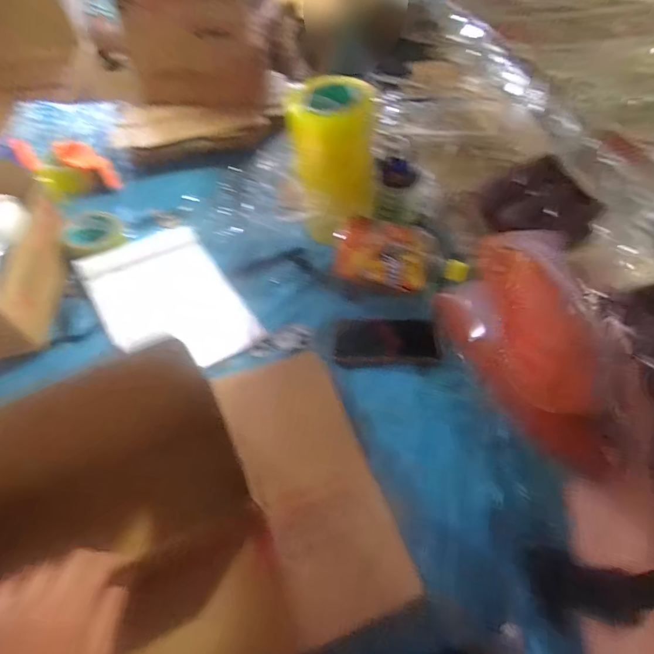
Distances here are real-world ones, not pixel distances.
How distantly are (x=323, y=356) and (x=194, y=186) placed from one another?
18.75 inches

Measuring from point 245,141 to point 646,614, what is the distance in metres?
0.885

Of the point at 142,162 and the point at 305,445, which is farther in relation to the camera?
the point at 142,162

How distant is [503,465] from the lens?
478 mm

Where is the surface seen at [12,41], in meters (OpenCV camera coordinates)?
(-1.084, -0.983, 1.362)

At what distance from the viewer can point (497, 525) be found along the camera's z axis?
0.450 m

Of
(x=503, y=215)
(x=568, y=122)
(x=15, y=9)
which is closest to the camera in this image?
(x=568, y=122)

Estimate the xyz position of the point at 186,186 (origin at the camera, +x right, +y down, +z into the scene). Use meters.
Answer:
(-0.284, -0.284, 0.798)

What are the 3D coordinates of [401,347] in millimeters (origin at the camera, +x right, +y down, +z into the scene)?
(107, 29, 567)

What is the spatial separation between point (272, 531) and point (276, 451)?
0.285ft

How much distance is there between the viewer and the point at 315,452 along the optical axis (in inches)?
19.24

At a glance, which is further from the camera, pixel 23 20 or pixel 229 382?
pixel 23 20

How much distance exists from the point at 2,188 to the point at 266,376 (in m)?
0.570

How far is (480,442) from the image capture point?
498mm

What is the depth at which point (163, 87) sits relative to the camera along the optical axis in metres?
0.895

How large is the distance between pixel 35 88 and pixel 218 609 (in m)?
1.698

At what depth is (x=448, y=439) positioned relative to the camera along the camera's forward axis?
50.9 centimetres

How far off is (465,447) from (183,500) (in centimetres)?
34.3

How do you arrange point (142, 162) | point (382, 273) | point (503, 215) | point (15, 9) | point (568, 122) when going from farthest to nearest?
point (15, 9), point (142, 162), point (503, 215), point (382, 273), point (568, 122)

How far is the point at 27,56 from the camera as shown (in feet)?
4.604

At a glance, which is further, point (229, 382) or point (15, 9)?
point (15, 9)

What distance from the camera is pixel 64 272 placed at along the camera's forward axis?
59.7 centimetres

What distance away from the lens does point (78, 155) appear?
0.776 m
